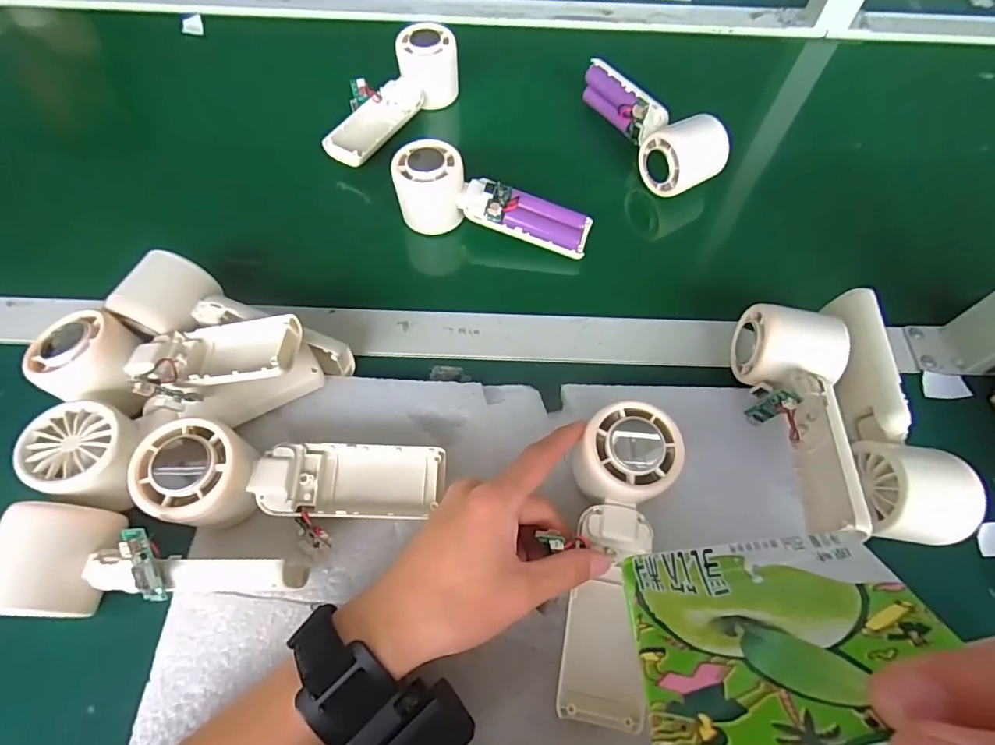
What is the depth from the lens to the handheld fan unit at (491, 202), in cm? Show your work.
Edge pixels: (394, 187), (593, 220)
True size across the line of sight ≈ 16.5 cm
Size in the image = √((593 − 394)² + (220 − 187)²) = 202 px
Focal length ≈ 510 px
Distance = focal length × true size ÷ size in the image = 510 × 16.5 ÷ 202 = 41.7 cm
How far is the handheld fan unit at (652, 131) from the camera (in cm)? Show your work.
Edge pixels: (582, 95), (724, 167)
True size across the line of sight ≈ 14.6 cm
Size in the image = √((724 − 582)² + (167 − 95)²) = 159 px
Distance = focal length × true size ÷ size in the image = 510 × 14.6 ÷ 159 = 46.8 cm
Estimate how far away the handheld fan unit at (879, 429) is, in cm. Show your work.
Edge pixels: (869, 288), (938, 546)
True size across the line of sight ≈ 17.5 cm
Size in the image = √((938 − 869)² + (546 − 288)²) = 267 px
Distance = focal length × true size ÷ size in the image = 510 × 17.5 ÷ 267 = 33.4 cm
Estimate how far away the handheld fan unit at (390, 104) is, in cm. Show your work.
Edge pixels: (453, 33), (335, 160)
True size across the line of sight ≈ 16.2 cm
Size in the image = √((453 − 335)² + (160 − 33)²) = 173 px
Distance = focal length × true size ÷ size in the image = 510 × 16.2 ÷ 173 = 47.8 cm
